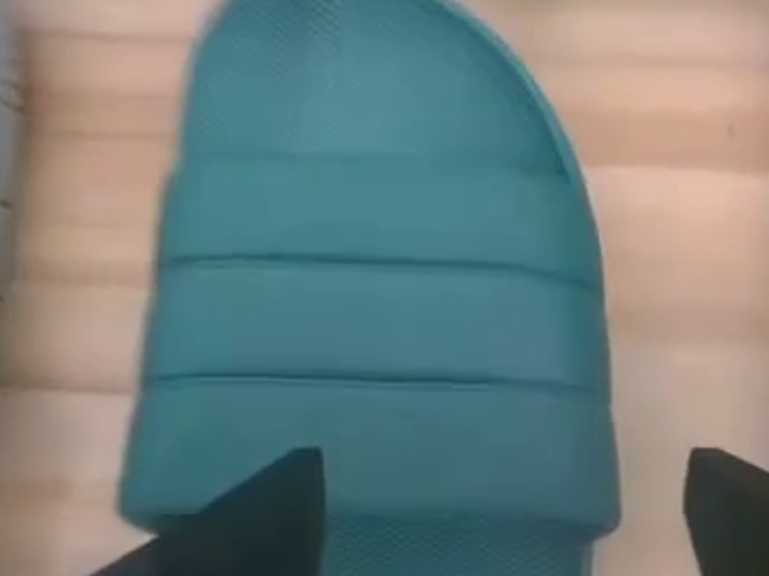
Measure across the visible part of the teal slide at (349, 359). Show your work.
Real size ~ 9.0 cm
Edges: (145, 359), (607, 359)
Size in pixels = 607 - 145 = 462 px
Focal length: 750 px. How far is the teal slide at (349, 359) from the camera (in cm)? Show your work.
Depth = focal length * real size / size in pixels = 750 * 9.0 / 462 = 14.6 cm
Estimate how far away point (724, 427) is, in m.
0.20
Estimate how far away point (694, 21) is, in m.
0.20
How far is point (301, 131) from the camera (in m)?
0.17
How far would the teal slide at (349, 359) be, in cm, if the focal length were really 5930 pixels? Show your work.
Depth = focal length * real size / size in pixels = 5930 * 9.0 / 462 = 115.5 cm
